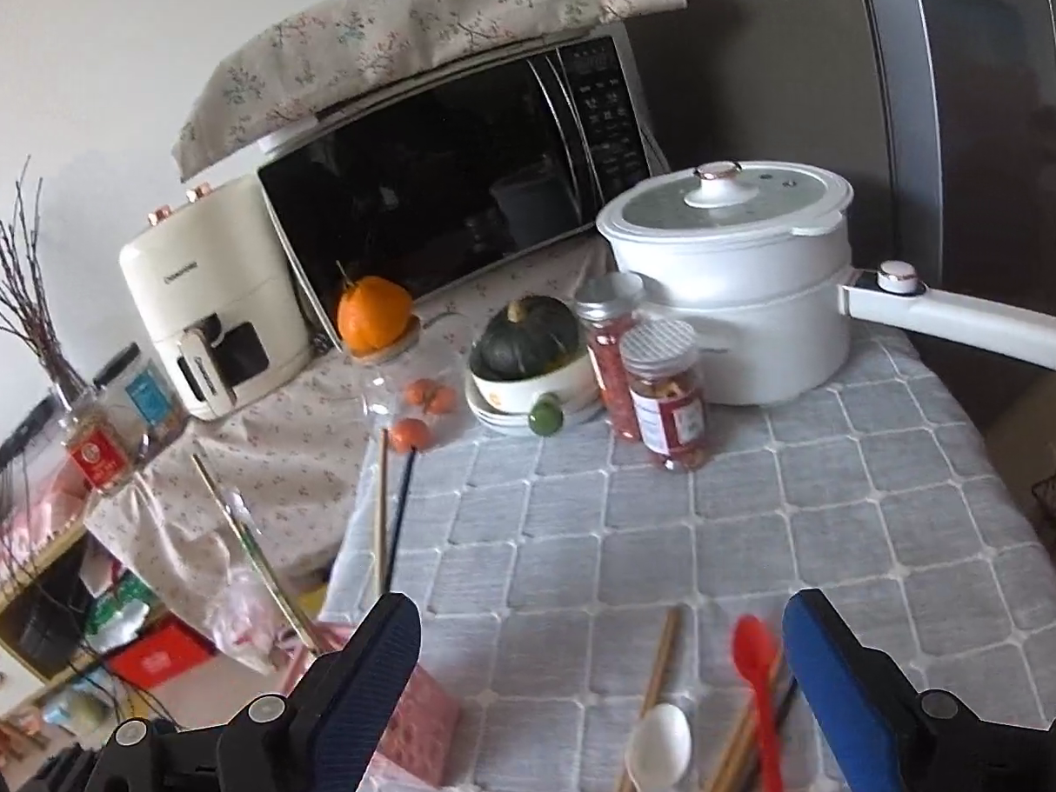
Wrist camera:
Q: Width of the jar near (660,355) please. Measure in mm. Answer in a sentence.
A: Measured across, the jar near (660,355) comes to 54 mm.
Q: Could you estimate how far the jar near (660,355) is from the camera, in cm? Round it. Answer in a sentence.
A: From where the picture was taken, the jar near (660,355) is about 37 cm away.
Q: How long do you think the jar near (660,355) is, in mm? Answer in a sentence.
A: The length of the jar near (660,355) is about 121 mm.
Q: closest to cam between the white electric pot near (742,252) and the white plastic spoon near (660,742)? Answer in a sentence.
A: For the white electric pot near (742,252) versus the white plastic spoon near (660,742), closer to the camera is the white plastic spoon.
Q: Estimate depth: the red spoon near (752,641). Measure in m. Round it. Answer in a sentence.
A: The red spoon near (752,641) is at a depth of 0.31 m.
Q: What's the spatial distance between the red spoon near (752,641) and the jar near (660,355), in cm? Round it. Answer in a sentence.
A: The estimated distance from the jar near (660,355) to the red spoon near (752,641) is 20 cm.
